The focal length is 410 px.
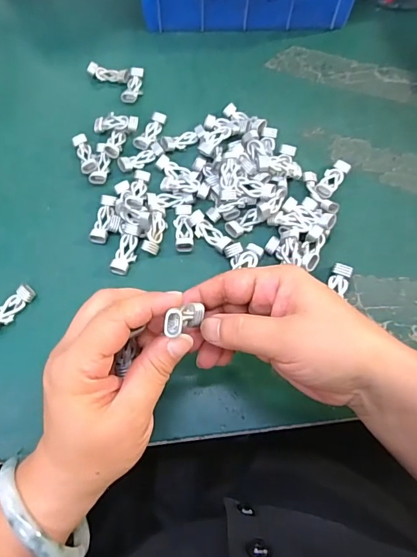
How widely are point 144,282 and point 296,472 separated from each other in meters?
0.196

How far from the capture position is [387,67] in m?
0.431

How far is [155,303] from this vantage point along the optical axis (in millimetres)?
226

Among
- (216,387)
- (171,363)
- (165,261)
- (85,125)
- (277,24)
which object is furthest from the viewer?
(277,24)

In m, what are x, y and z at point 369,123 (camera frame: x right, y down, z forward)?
(0.155, -0.150, 0.406)

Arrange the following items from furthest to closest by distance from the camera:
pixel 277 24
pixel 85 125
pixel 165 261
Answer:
pixel 277 24 > pixel 85 125 > pixel 165 261

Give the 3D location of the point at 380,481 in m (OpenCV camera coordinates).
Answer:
(0.140, 0.166, 0.367)

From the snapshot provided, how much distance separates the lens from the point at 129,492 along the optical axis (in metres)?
0.328

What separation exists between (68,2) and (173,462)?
0.514 metres

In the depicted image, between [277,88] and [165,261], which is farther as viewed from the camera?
[277,88]

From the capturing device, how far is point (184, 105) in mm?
410

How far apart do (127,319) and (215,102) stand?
0.282m

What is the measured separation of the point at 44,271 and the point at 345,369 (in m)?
0.246

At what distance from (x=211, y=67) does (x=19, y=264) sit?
28.3 cm

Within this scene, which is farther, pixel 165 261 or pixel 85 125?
pixel 85 125

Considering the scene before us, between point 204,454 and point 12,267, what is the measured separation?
22.8cm

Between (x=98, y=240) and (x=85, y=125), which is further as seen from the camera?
(x=85, y=125)

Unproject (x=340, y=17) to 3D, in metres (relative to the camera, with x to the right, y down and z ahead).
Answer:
(0.140, -0.278, 0.437)

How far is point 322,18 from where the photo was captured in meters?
0.434

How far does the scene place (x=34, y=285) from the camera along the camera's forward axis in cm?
33.7

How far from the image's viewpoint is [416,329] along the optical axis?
33.4 cm

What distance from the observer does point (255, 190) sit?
35.7 centimetres

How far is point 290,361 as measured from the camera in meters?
0.232
